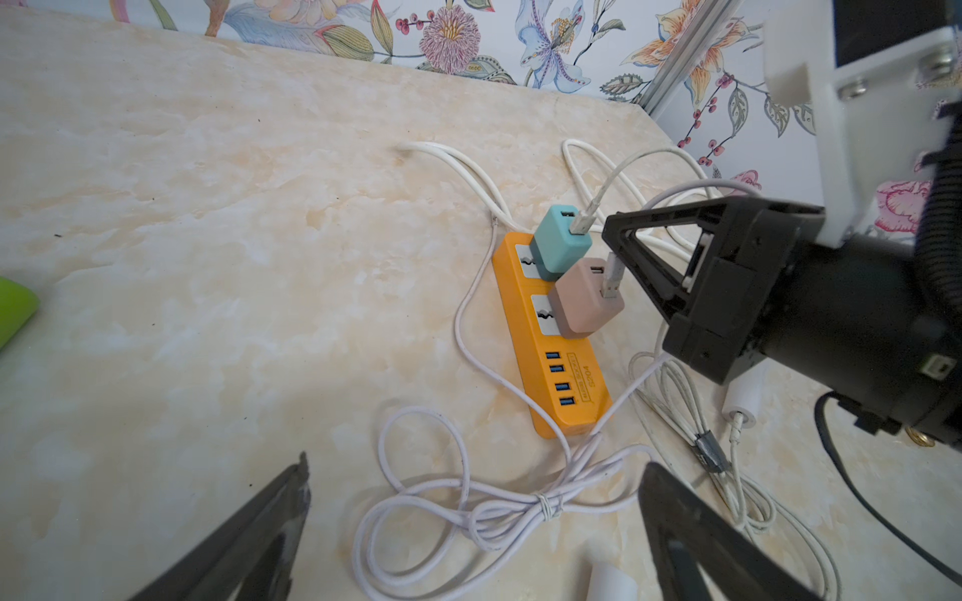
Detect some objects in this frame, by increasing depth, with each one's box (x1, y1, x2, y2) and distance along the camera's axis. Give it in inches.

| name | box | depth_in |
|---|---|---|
| white cable | [352, 143, 668, 601] | 8.0 |
| orange power strip | [492, 232, 612, 438] | 9.2 |
| teal charger | [530, 205, 592, 281] | 10.2 |

